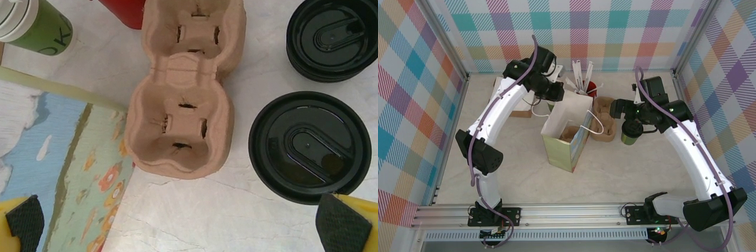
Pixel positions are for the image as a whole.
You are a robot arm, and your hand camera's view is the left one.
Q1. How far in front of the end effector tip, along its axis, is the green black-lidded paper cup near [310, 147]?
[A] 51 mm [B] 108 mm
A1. B

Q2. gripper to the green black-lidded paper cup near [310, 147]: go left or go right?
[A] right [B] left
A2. A

